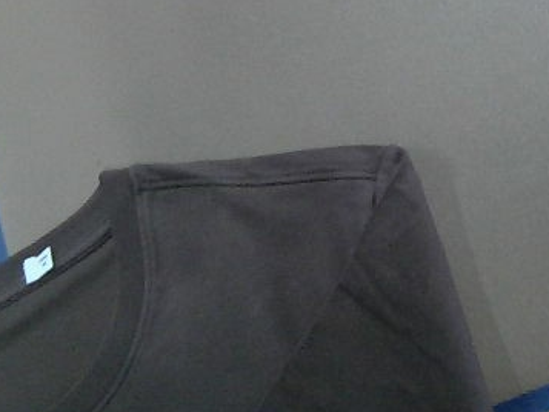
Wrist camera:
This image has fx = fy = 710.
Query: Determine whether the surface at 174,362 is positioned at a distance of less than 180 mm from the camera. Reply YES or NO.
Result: NO
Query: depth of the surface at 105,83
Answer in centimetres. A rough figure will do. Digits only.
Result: 39
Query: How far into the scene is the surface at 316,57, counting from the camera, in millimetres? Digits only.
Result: 343
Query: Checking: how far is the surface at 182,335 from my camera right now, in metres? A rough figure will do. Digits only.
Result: 0.35
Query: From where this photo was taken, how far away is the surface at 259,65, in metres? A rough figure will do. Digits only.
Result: 0.36
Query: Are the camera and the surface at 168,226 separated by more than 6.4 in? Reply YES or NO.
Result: YES
